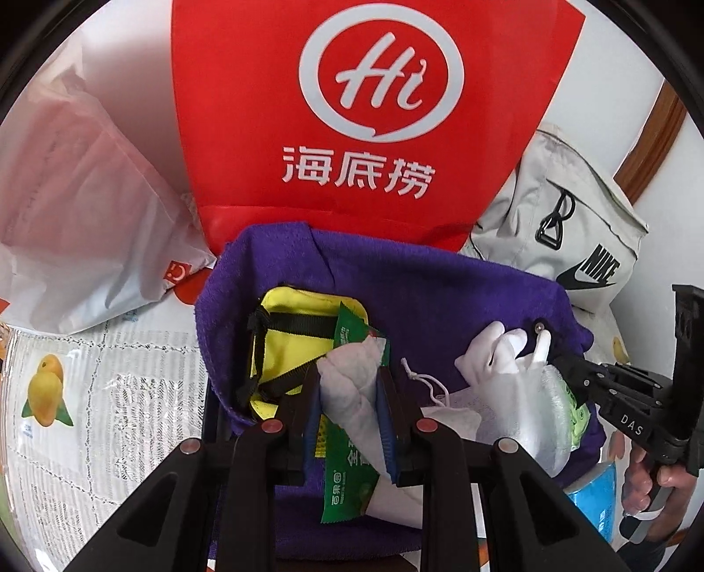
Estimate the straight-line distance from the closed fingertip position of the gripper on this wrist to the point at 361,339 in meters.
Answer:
0.04

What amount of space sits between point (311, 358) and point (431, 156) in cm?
14.7

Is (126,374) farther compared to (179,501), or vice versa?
(126,374)

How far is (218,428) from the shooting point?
11.9 cm

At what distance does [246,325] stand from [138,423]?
108 millimetres

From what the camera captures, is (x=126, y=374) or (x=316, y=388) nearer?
(x=316, y=388)

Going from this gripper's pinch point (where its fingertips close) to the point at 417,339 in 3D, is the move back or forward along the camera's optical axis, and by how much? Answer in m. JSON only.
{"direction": "forward", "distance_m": 0.072}

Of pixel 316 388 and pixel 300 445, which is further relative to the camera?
pixel 316 388

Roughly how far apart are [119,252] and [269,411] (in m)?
0.14

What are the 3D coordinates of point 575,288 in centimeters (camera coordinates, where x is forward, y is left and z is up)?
(24.2, -27.8, 2.1)

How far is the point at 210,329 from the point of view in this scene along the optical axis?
0.440 feet

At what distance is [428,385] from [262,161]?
0.18 m

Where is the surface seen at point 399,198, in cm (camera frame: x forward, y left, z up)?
(17.4, -3.6, 7.4)

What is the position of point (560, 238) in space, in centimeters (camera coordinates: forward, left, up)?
(20.8, -21.9, 7.0)

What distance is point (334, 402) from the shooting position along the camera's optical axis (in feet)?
0.35

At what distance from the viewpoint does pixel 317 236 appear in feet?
0.63

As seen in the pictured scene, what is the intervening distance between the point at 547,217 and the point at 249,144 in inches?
10.61

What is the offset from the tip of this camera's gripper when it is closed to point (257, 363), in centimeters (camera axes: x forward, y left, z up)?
(1.4, 5.1, 0.2)

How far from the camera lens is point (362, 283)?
0.687ft

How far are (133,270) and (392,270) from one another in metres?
0.20

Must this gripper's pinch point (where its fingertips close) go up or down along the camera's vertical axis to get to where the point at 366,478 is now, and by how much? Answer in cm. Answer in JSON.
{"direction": "down", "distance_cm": 6.3}

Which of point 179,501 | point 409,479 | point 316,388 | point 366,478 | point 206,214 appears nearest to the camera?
point 179,501

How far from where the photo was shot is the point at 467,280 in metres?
0.22

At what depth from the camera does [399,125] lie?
125 mm

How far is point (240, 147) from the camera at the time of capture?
13.1cm

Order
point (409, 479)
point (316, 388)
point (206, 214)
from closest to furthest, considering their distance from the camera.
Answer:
point (409, 479) → point (316, 388) → point (206, 214)

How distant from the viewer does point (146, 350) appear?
155mm
